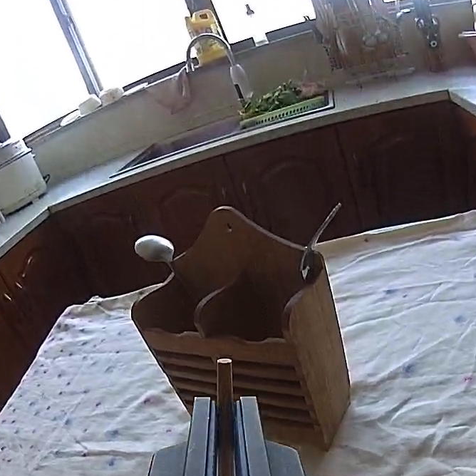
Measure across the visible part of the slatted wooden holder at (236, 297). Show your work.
Physical size ≈ 18.0 cm
Edges: (162, 284), (349, 382)
Size in pixels = √((349 - 162)² + (382 - 284)²) = 211 px
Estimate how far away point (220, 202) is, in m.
1.39
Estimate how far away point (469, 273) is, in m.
0.44
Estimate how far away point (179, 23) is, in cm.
174.3
